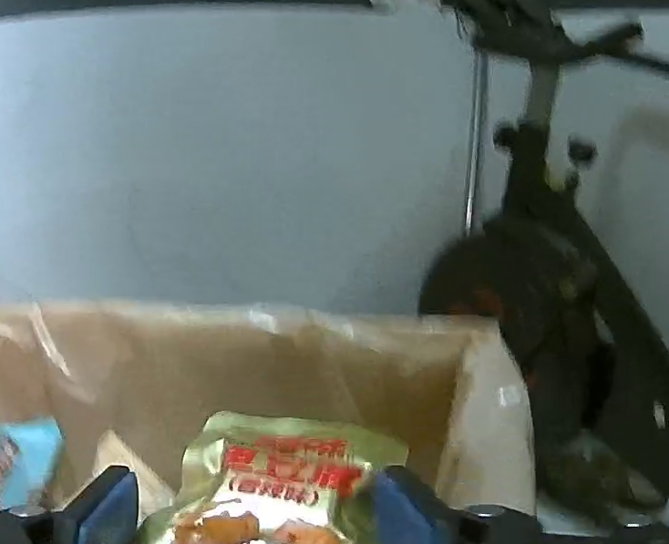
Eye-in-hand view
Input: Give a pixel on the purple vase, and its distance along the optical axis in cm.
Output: can't see any purple vase
